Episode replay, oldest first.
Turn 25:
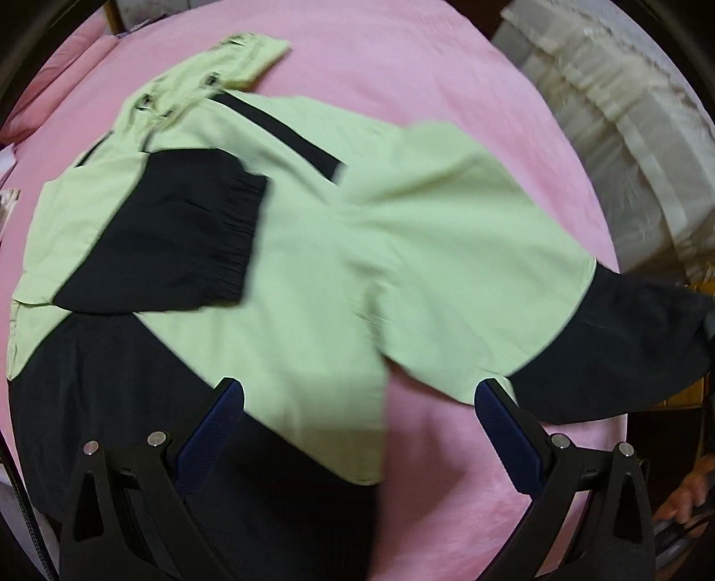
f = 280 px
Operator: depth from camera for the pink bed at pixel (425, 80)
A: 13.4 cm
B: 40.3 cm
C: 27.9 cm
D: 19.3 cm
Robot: C
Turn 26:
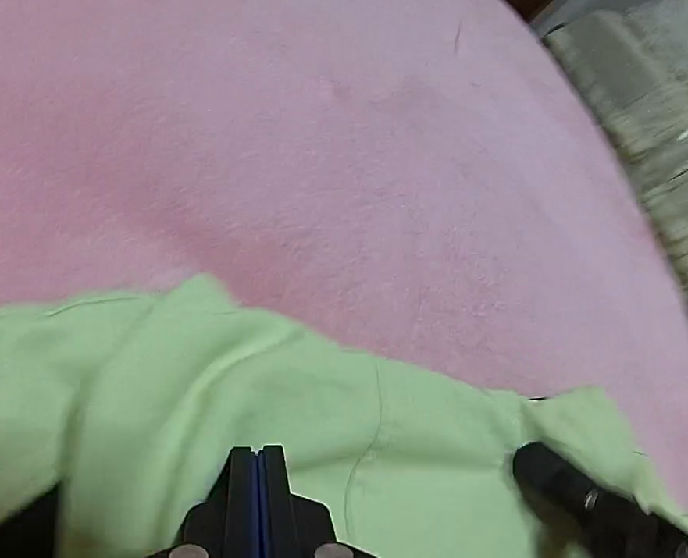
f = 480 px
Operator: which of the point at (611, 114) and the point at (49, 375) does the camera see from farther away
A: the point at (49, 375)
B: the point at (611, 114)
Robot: B
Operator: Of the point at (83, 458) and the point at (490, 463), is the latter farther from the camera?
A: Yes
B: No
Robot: A
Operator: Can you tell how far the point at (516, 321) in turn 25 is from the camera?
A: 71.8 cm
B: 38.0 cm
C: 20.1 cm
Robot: C
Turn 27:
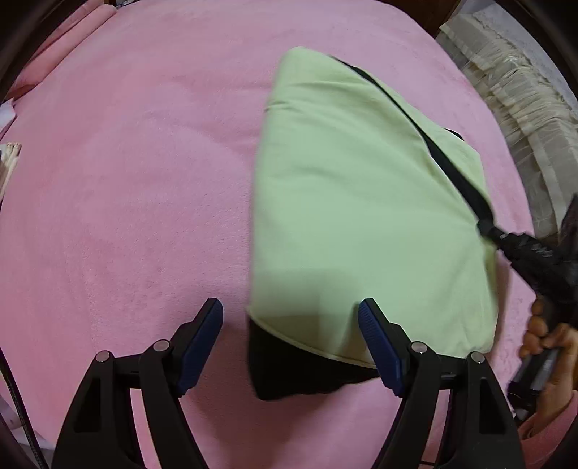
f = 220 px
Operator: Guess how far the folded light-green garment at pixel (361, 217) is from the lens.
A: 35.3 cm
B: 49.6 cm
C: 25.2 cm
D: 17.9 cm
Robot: D
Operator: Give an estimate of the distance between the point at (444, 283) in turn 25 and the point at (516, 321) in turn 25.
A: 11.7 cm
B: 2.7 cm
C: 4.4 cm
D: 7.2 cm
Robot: D
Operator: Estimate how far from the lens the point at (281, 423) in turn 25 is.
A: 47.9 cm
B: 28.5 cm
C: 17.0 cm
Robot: C
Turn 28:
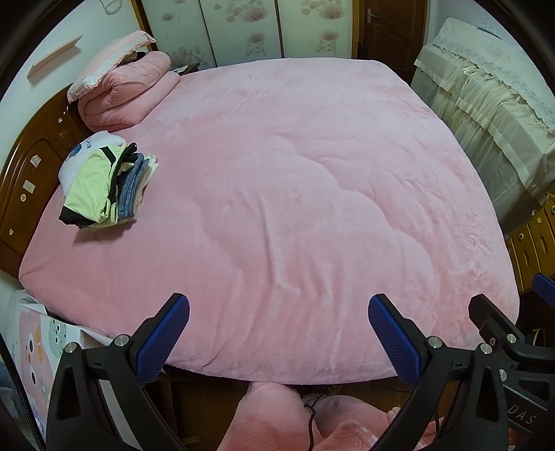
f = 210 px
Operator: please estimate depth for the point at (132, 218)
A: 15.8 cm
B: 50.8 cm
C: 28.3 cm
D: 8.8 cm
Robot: B
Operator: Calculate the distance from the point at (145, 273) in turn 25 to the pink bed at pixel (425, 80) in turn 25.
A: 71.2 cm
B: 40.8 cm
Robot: B
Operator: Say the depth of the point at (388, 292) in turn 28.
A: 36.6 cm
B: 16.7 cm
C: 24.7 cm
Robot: A
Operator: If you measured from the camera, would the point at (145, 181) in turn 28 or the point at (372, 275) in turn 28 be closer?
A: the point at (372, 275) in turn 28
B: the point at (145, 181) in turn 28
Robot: A
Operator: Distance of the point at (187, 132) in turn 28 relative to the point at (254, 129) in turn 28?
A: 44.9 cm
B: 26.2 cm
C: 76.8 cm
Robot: B
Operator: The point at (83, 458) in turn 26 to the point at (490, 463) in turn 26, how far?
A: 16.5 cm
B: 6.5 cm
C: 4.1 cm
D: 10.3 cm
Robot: A
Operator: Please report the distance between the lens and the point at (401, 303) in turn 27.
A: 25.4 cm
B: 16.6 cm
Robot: B
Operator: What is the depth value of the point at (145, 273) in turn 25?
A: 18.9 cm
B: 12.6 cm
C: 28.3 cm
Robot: A
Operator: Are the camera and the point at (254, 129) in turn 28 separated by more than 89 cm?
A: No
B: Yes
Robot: A
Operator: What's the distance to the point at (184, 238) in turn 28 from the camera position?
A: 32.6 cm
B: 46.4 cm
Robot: B
